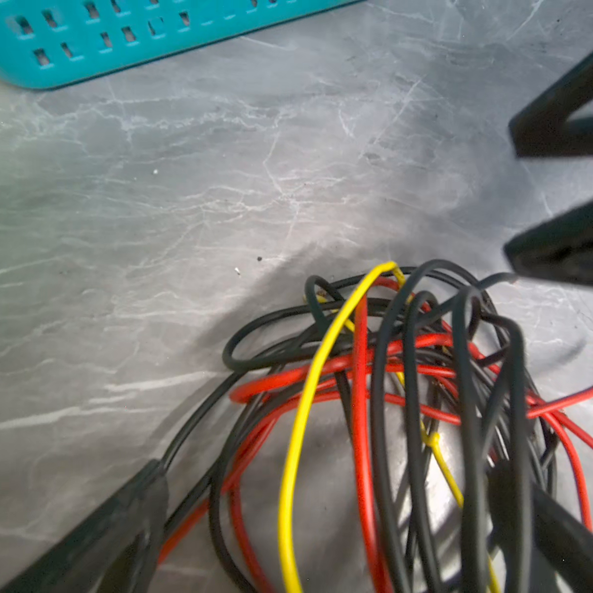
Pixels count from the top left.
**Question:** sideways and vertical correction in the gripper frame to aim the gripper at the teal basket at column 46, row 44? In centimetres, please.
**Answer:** Left by 9.9 centimetres / up by 10.8 centimetres

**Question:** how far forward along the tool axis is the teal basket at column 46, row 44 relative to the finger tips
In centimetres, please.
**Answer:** 7.7 centimetres

